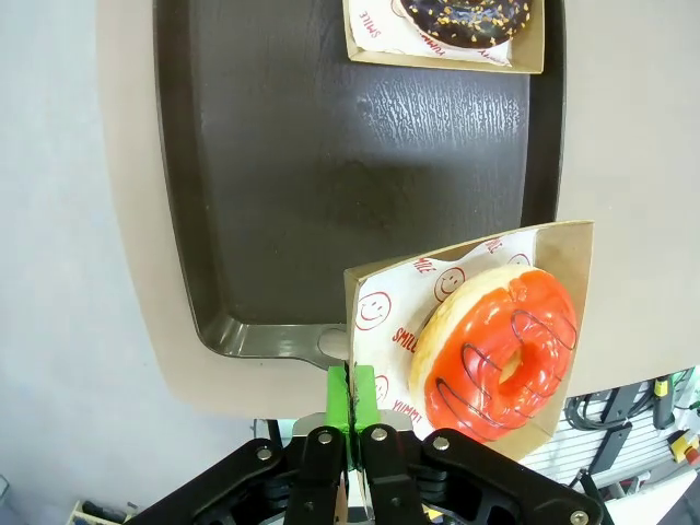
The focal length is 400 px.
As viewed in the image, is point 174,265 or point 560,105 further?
point 174,265

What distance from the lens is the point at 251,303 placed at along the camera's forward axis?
1.086 ft

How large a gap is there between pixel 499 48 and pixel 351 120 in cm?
12.0

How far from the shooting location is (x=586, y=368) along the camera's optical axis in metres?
0.371

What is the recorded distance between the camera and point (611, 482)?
0.731m

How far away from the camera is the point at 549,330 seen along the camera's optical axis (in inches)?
6.44

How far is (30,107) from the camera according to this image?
0.990 m

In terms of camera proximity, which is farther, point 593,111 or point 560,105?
point 593,111

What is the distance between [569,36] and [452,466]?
310 millimetres

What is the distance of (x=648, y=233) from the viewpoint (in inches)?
11.98

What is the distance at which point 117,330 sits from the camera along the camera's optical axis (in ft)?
4.527

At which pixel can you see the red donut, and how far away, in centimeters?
[498, 350], 15.4 centimeters

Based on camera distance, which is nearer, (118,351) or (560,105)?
(560,105)

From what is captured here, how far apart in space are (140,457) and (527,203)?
2191mm

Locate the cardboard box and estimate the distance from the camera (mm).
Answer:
(569, 246), 170 mm

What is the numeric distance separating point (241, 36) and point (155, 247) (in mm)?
186

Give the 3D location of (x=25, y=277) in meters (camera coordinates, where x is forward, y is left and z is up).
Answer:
(1.275, 1.363, -0.038)

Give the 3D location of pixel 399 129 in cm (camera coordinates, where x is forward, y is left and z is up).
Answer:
(27.0, -3.6, 9.9)

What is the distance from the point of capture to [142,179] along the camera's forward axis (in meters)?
0.289
